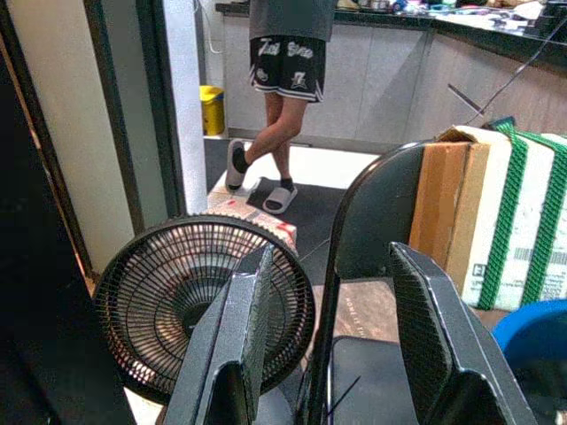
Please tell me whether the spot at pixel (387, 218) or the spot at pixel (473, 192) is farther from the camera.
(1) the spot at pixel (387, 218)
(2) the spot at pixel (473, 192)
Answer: 1
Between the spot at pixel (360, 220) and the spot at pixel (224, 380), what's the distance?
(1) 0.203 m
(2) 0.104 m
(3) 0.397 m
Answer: 3
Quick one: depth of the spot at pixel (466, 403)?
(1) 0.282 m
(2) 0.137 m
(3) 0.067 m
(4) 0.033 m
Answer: 3
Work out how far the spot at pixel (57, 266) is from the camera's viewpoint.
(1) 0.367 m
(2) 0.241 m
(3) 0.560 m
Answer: 1
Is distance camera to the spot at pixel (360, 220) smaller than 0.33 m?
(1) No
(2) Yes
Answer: 1
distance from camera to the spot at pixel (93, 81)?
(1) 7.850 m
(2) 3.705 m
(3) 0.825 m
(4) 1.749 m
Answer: 3
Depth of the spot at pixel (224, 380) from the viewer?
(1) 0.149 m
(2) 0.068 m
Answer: 2
